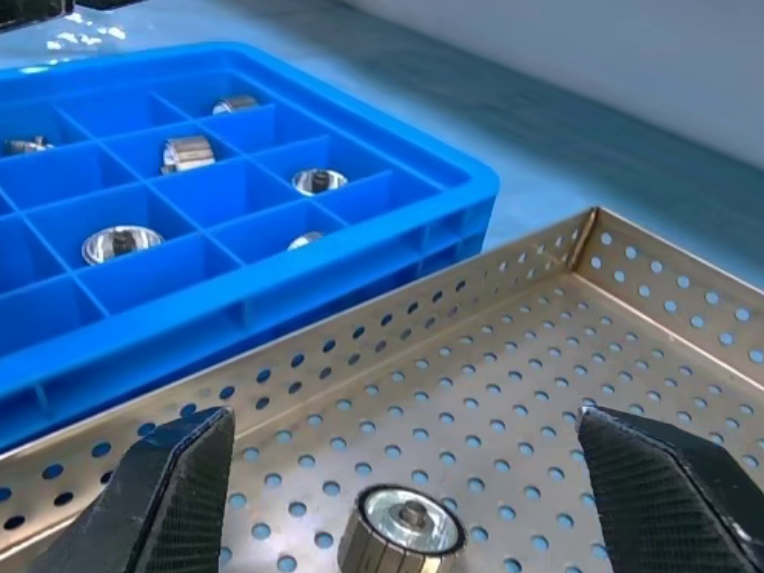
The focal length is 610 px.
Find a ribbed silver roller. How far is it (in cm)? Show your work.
Location: (402, 539)
Edge pixels: (346, 530), (450, 568)
Apparent size = √((450 - 346)² + (568 - 530)²) = 111 px
Physical size ≈ 3.2 cm
Depth = focal length · physical size / apparent size = 610 · 3.2 / 111 = 17.6 cm
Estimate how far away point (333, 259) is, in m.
0.227
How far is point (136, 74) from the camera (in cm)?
36.2
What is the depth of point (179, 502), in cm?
7.4
